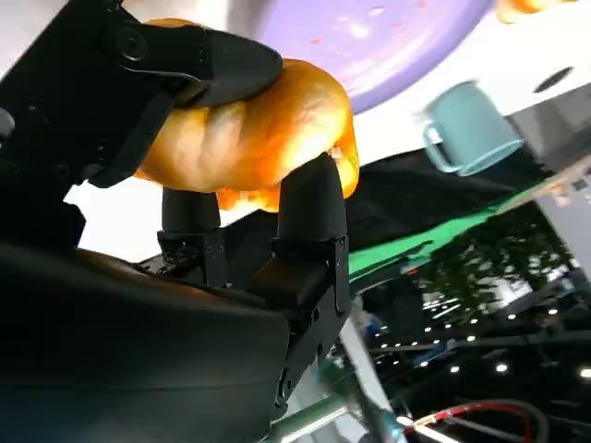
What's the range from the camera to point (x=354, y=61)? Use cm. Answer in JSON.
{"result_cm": 29.7}

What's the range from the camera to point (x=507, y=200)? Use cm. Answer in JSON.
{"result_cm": 95.6}

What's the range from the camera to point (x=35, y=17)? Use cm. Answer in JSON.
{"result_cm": 16.8}

